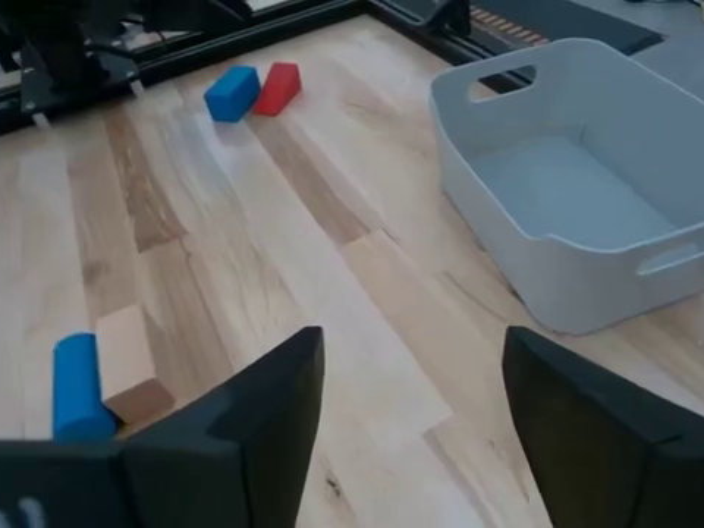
<question>Give me the range from the camera to the pale bin at column 615, row 176.
(a) 0.036 metres (b) 0.354 metres (c) 0.165 metres (d) 0.077 metres</question>
<answer>(b) 0.354 metres</answer>
<question>When you look at this photo, can you tell me which of the two, the spot at pixel column 634, row 349 or the spot at pixel column 43, row 25, is positioned farther away from the camera that took it?
(a) the spot at pixel column 43, row 25 (b) the spot at pixel column 634, row 349</question>
<answer>(a) the spot at pixel column 43, row 25</answer>
<question>nearer the camera? the spot at pixel column 663, row 502 or the spot at pixel column 210, row 91
(a) the spot at pixel column 663, row 502 (b) the spot at pixel column 210, row 91</question>
<answer>(a) the spot at pixel column 663, row 502</answer>
<question>need distance the pale bin at column 615, row 176 to the spot at pixel column 43, row 25
(a) 0.564 metres (b) 2.288 metres (c) 1.136 metres</question>
<answer>(a) 0.564 metres</answer>
<question>As seen in the photo, which lies farther from the camera: the spot at pixel column 365, row 434 or the spot at pixel column 427, row 254?
(a) the spot at pixel column 365, row 434 (b) the spot at pixel column 427, row 254</question>
<answer>(b) the spot at pixel column 427, row 254</answer>
